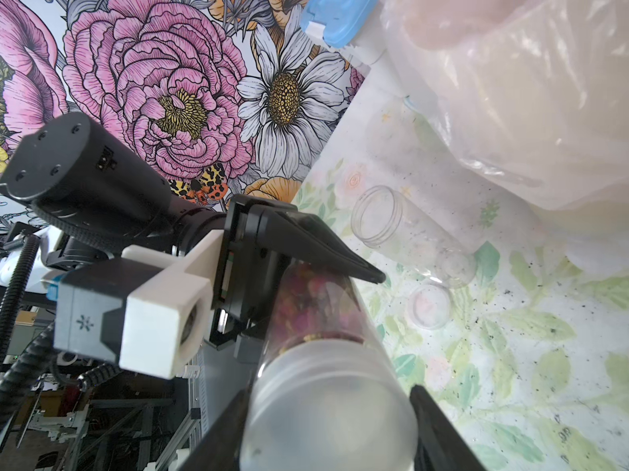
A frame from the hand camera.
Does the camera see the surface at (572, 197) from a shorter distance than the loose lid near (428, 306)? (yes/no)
Yes.

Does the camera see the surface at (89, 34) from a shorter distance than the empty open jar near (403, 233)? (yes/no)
No.

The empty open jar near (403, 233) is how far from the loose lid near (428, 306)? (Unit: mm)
About 166mm apart.

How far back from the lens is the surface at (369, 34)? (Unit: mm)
412mm from the camera.

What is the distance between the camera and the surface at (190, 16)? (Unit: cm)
Somewhere near 51.8cm.

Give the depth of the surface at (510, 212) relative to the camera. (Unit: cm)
The surface at (510, 212) sits about 31.2cm away.

